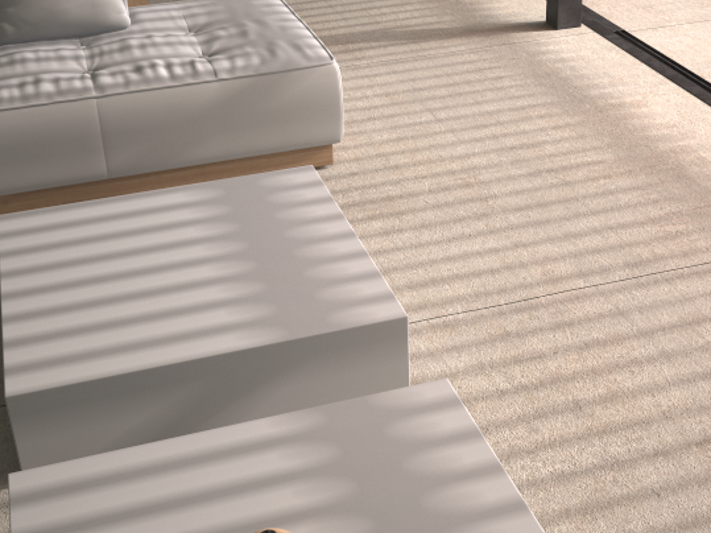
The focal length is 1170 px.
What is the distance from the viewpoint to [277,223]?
10.3ft

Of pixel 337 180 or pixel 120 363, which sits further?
pixel 337 180

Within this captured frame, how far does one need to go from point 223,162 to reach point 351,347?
1.38m

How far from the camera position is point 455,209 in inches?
146

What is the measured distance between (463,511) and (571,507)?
1.47 feet

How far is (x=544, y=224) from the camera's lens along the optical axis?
3595 mm

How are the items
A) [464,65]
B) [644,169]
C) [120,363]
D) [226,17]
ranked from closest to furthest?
[120,363] < [644,169] < [226,17] < [464,65]

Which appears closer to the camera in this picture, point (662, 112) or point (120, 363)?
point (120, 363)

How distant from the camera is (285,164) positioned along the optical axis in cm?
397

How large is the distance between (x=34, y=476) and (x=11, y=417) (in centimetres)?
30

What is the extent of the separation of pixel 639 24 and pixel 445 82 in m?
1.18

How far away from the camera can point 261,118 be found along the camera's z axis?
12.5 feet

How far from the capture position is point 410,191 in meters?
3.84

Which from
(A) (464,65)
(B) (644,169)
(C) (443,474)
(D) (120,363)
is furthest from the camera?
(A) (464,65)

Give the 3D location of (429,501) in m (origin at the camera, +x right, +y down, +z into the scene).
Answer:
(0.14, 0.43, 2.16)

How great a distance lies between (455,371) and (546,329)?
1.01 feet

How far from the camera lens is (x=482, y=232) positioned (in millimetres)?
3569

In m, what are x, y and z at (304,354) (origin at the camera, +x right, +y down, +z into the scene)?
(-0.12, 0.20, 2.68)

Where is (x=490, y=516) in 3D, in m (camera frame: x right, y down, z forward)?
(0.24, 0.45, 2.12)

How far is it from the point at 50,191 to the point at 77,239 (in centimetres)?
72

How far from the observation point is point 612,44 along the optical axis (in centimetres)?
501

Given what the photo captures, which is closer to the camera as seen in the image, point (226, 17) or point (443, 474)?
point (443, 474)

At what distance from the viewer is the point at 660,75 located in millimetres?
4660
